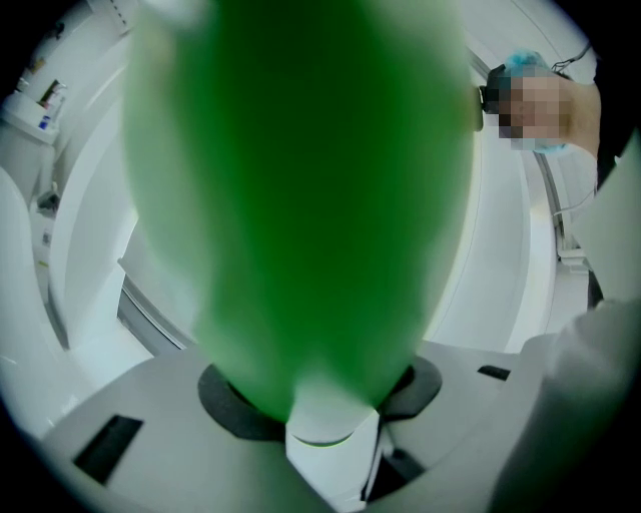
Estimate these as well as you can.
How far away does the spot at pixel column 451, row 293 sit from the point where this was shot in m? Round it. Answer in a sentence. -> I'd say 0.30 metres.
